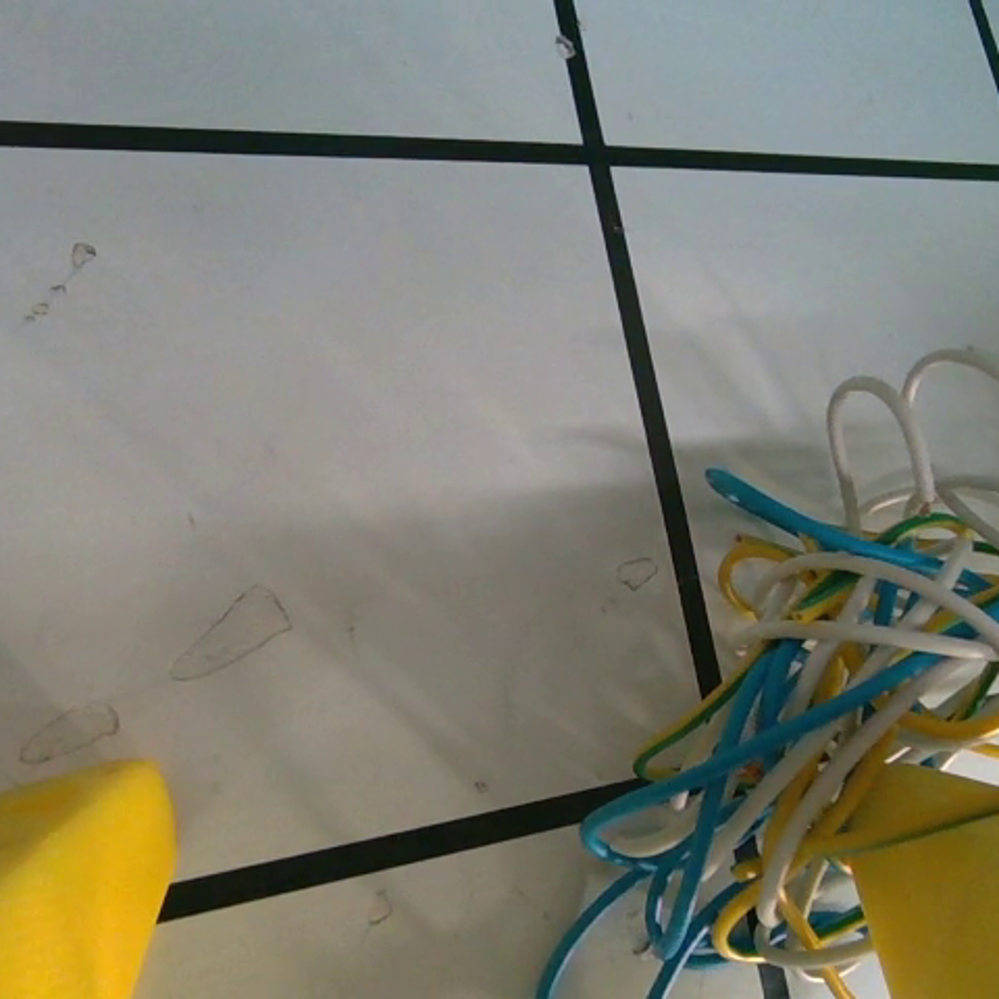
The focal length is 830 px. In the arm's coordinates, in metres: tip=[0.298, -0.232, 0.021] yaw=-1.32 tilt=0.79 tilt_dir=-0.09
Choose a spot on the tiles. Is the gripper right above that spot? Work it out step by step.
Tiles: at (248, 415)
Going straight down, the gripper lands at: (470, 795)
Gap right in the image ~ -0.032 m
Gap up in the image ~ 0.048 m
Image right, in the arm's axes = (cos(yaw), sin(yaw)) = (cos(-1.32), sin(-1.32)) = (0.248, -0.969)
Image up, in the arm's axes = (-sin(yaw), cos(yaw)) = (0.969, 0.248)
Move = gap right * image right + gap up * image up = -0.032 * (0.248, -0.969) + 0.048 * (0.969, 0.248) = (0.039, 0.043) m
New position = tip + move = (0.298, -0.232) + (0.039, 0.043) = (0.337, -0.189) m
Distance to move = sqrt(0.039**2 + 0.043**2) = 0.058 m
Lined up (within 0.02 m)? 0.058 >= 0.02, so no
